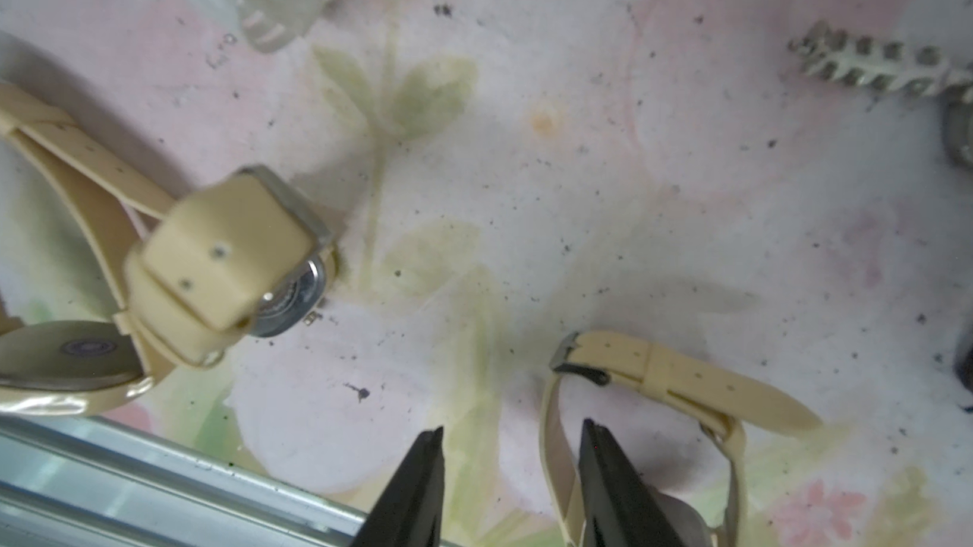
Cutting the photo along a vertical line between the beige watch located at column 672, row 376 and the metal rail located at column 128, row 479, which half, left or right, would the metal rail located at column 128, row 479 end up in? Answer: left
In the camera's view, which way would the metal rail located at column 128, row 479 need to slide to line up with the beige watch located at column 672, row 376: left or right? Answer: right
